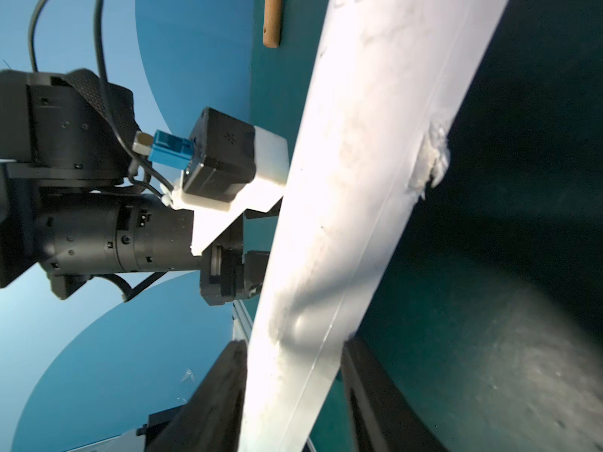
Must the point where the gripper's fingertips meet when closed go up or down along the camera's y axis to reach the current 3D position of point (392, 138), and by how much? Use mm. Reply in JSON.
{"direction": "up", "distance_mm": 68}

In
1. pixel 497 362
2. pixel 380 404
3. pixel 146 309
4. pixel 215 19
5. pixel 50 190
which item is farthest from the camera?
pixel 146 309

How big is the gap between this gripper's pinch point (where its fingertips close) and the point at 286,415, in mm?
28

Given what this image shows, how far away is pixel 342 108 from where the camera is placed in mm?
68

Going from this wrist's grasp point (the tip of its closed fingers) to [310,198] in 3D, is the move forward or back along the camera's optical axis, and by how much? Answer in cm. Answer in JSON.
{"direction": "back", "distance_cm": 1.8}

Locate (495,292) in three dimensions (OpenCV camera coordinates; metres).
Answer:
(0.082, 0.026, 0.113)

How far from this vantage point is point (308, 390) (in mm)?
103

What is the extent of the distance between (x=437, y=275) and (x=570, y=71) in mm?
89

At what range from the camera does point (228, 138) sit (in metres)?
0.109

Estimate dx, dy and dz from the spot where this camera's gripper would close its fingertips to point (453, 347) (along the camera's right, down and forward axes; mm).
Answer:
(78, 8, 33)

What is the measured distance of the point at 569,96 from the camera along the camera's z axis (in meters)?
0.091

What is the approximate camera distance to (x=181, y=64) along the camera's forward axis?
0.446 m

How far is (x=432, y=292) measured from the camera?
0.456ft

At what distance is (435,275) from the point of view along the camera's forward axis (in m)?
0.138

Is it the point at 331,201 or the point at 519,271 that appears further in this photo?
the point at 519,271

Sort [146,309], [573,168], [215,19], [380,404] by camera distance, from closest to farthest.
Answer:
[380,404] → [573,168] → [215,19] → [146,309]

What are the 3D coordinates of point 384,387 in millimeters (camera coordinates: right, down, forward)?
(21, 39, 68)

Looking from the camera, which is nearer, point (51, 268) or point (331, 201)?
point (331, 201)

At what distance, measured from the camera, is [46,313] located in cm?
44.0

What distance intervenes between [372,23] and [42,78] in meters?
0.187

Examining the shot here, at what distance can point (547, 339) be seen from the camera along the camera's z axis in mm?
99

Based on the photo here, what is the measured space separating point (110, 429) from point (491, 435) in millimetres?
741

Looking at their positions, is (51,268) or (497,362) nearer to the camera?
(497,362)

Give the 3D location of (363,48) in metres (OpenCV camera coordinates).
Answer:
(0.015, -0.040, 0.061)

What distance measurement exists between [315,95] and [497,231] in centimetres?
9.6

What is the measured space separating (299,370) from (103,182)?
0.520ft

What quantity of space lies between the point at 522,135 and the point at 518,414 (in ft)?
0.338
